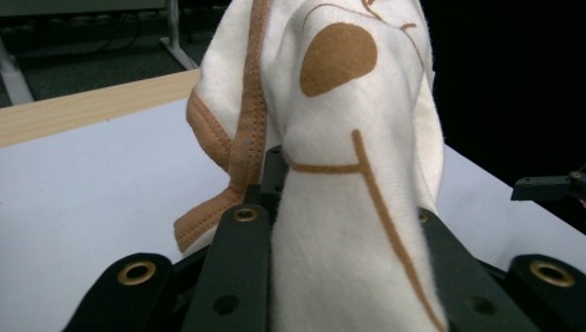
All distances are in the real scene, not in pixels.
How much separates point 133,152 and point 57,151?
7.4 centimetres

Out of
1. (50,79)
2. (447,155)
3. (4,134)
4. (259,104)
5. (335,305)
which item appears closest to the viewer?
(335,305)

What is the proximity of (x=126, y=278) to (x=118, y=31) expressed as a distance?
2106 millimetres

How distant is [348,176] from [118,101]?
1.467 ft

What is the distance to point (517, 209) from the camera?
404mm

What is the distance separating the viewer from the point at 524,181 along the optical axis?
0.874 feet

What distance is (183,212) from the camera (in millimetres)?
296

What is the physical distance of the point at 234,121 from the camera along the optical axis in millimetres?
142

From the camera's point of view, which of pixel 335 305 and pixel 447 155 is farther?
pixel 447 155

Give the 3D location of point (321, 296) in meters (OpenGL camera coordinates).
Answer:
(0.006, -0.026, -0.060)

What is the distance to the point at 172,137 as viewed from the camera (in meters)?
0.362

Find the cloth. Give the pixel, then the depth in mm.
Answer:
(346, 172), 65 mm

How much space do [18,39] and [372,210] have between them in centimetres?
207.9

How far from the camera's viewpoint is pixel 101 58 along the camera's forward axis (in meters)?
1.529

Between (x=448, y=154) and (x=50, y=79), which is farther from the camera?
(x=50, y=79)

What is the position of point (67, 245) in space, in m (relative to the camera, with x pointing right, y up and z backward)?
(-0.191, -0.067, -0.251)

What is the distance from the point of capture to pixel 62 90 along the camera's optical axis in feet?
4.300

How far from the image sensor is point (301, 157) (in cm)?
7.4
